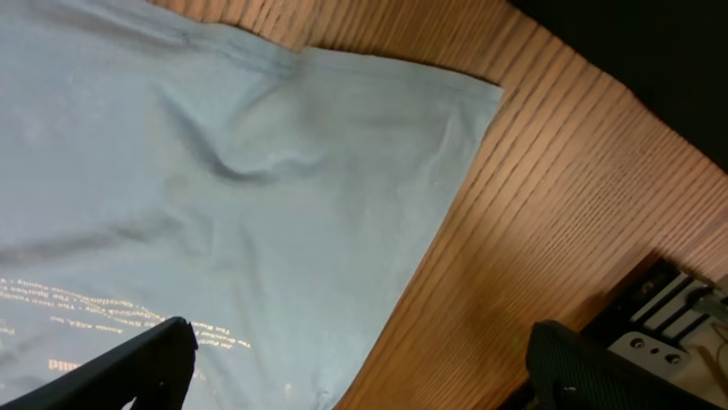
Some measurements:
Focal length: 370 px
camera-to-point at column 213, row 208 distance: 9.9 in
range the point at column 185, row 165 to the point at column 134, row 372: 7.4 in
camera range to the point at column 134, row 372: 2.8 in
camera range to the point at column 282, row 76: 8.3 in
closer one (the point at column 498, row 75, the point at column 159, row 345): the point at column 159, row 345
